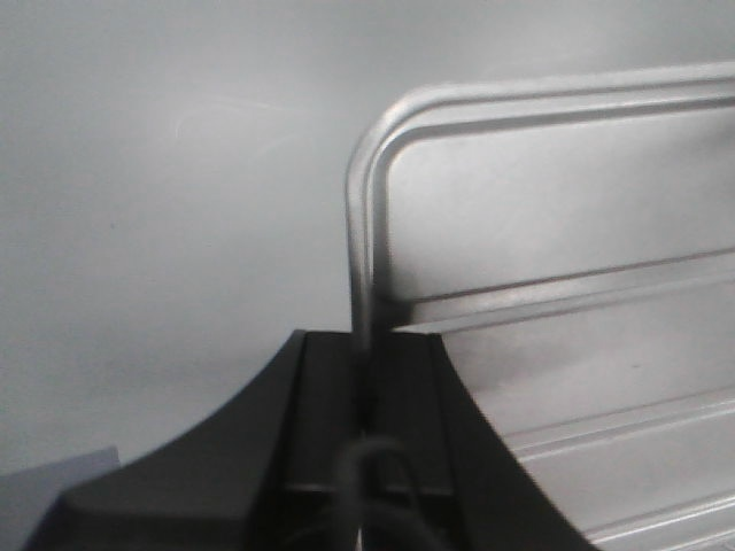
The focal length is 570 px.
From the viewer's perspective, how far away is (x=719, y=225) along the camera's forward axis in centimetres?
16.5

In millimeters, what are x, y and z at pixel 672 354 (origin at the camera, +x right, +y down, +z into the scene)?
(102, 33, 183)

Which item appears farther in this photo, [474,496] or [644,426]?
[644,426]

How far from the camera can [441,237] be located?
142 mm

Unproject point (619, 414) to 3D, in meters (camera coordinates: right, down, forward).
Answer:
(0.085, 0.053, 0.183)

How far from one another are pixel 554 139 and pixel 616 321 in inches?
2.51

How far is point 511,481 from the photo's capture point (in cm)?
7.5

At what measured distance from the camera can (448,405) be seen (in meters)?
0.10

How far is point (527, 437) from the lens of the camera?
17.6cm

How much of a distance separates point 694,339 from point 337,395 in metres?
0.14

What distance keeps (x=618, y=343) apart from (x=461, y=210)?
0.07 m

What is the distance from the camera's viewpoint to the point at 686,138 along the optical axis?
0.15 m

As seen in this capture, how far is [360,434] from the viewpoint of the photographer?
0.09 m

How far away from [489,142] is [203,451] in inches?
3.94

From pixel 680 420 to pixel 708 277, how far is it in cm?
5.4

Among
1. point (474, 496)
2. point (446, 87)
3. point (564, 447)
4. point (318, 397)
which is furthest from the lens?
point (564, 447)

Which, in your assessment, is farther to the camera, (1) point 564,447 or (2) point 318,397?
(1) point 564,447

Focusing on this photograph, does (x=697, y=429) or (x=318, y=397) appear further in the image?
(x=697, y=429)

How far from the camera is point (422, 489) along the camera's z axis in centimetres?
7.4

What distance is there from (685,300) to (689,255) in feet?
0.07

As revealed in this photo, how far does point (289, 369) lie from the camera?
103mm

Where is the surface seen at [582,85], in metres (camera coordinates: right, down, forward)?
(0.057, -0.041, 0.143)

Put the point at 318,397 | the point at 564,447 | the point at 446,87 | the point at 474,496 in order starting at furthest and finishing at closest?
the point at 564,447
the point at 446,87
the point at 318,397
the point at 474,496
